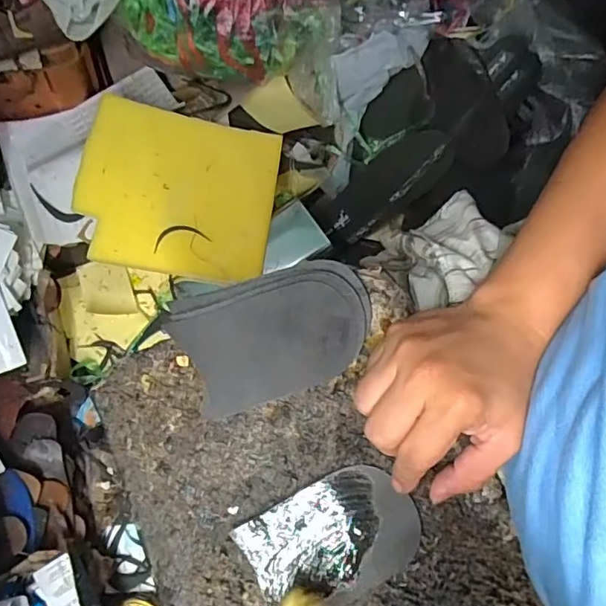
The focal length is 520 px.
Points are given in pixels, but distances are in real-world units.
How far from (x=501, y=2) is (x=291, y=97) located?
348 mm

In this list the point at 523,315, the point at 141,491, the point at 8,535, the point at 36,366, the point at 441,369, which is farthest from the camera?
the point at 36,366

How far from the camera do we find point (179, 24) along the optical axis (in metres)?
0.680

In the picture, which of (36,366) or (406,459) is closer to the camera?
(406,459)

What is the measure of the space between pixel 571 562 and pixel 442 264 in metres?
0.208

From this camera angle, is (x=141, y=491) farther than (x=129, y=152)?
No

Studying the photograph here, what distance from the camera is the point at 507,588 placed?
329 mm

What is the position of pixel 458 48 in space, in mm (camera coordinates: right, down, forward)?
(235, -386, 832)

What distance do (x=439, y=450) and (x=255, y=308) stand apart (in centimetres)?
15.6

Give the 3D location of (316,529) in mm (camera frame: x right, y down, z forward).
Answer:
(9, 153, 341)

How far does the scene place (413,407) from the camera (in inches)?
12.00

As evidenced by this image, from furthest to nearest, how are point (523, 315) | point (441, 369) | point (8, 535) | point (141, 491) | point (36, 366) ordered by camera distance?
point (36, 366) → point (8, 535) → point (141, 491) → point (523, 315) → point (441, 369)

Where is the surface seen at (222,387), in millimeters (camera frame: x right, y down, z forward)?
(-58, 61, 366)

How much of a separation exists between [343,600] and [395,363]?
162 millimetres

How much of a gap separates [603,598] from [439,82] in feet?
2.519

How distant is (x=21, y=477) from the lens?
66.9cm

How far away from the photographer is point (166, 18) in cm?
67.2

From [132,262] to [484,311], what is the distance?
20.54 inches

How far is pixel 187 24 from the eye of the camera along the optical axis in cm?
68.1

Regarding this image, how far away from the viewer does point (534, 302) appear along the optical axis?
33.2cm

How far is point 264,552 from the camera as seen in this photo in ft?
1.122

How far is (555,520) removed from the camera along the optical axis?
0.284 metres

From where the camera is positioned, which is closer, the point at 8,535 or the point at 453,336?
the point at 453,336
